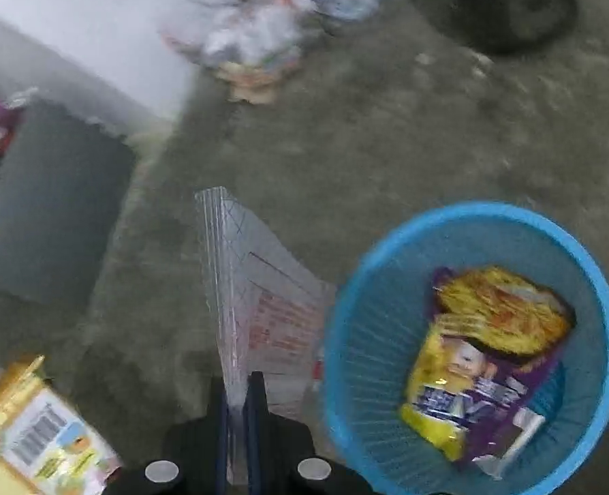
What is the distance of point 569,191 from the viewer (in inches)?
18.69

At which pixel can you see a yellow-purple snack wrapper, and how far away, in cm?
(483, 356), 36.5 cm

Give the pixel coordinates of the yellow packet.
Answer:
(20,451)

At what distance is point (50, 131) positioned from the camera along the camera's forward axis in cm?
98.6

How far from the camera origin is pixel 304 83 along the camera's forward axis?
2.907 feet

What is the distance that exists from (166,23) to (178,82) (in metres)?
0.201

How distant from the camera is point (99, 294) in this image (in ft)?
3.559

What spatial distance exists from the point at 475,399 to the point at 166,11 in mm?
1212

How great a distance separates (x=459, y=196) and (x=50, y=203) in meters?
1.002

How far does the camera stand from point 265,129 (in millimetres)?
901

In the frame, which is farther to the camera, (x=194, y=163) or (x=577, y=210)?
(x=194, y=163)

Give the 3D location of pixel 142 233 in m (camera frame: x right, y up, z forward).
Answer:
(-0.427, 0.042, 1.053)

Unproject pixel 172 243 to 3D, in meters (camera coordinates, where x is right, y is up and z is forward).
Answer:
(-0.306, 0.013, 0.945)

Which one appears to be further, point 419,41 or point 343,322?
point 419,41

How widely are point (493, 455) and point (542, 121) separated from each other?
0.463m

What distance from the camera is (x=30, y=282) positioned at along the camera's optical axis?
0.942 m

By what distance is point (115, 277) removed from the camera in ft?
3.476

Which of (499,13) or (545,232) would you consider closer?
(545,232)

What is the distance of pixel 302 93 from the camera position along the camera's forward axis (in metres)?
0.878
